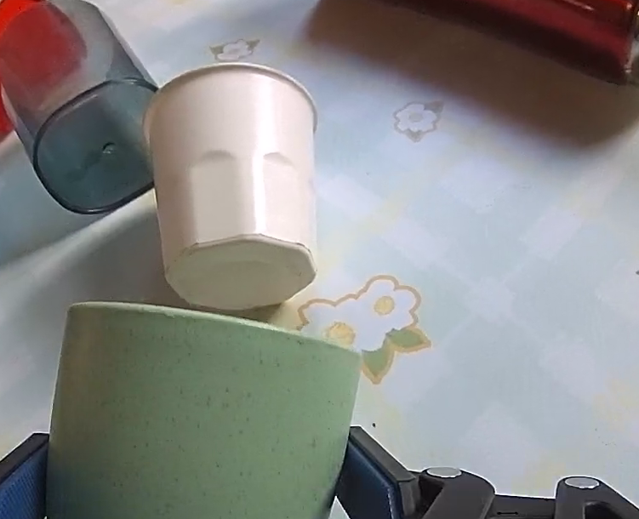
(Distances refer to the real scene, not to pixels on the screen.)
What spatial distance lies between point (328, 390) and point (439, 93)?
0.191 meters

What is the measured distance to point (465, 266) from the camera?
0.217 metres

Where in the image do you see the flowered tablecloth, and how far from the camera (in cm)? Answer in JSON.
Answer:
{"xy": [607, 295], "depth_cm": 20.0}

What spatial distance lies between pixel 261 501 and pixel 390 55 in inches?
9.34

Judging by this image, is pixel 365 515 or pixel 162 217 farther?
pixel 162 217

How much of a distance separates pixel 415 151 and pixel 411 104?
29 millimetres

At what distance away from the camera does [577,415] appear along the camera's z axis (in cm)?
17.9

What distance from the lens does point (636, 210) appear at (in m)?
0.217

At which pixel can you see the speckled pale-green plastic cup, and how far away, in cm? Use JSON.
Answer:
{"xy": [195, 449], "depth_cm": 10.0}

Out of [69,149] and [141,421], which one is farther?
[69,149]

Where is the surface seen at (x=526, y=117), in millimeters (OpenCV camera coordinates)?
(88, -59, 253)

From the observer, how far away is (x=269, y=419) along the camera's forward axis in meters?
0.105

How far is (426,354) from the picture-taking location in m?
0.201

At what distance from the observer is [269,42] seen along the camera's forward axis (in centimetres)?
31.7

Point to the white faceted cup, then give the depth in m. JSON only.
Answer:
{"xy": [236, 185], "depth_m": 0.190}

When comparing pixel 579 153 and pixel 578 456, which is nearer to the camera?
pixel 578 456

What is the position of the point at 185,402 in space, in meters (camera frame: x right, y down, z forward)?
(-0.022, 0.024, 0.101)

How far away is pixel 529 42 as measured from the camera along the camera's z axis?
0.267m

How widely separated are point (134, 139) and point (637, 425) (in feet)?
0.695

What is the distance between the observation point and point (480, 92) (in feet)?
0.874
